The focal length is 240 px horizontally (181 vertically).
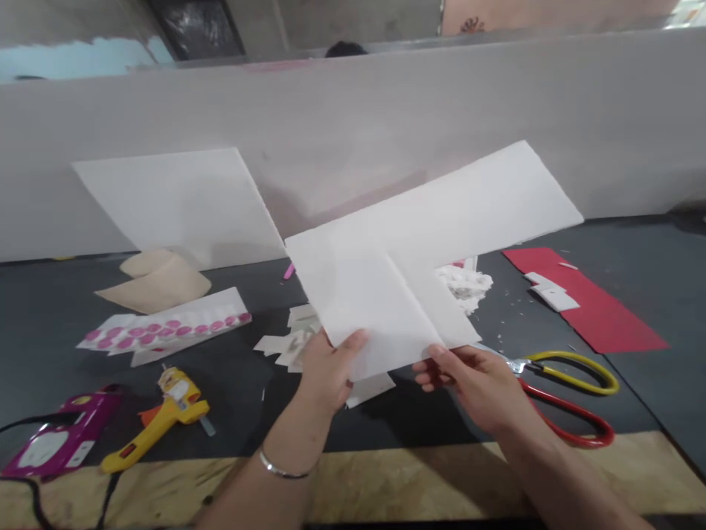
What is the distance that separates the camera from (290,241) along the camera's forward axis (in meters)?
0.313

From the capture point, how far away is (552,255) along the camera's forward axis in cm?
49.5

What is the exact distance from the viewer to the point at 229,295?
19.58 inches

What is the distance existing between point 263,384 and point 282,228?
397 mm

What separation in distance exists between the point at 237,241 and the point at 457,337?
49.4 cm

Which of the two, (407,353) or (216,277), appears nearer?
(407,353)

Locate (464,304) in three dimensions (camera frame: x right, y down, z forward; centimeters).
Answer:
(19.1, 9.0, 40.2)

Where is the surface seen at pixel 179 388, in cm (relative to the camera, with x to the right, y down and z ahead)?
(-23.7, 22.2, 33.4)

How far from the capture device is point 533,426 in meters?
0.200

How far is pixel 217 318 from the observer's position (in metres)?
0.426

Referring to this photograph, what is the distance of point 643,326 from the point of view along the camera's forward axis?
1.156 ft

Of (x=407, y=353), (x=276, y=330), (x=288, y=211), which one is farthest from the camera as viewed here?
(x=288, y=211)

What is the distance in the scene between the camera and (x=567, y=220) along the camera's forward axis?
10.24 inches

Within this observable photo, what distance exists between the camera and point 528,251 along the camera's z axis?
1.697 ft

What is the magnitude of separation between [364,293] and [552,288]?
0.368m

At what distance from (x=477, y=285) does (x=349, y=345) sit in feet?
0.912

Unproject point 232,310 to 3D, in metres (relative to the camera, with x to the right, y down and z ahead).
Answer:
(-0.221, 0.110, 0.452)

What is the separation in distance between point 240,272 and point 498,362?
53.4 cm

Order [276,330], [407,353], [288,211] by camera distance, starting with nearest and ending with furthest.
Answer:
[407,353]
[276,330]
[288,211]

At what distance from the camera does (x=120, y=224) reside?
0.499m

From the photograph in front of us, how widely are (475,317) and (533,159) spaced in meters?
0.304

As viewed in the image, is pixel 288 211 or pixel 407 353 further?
pixel 288 211
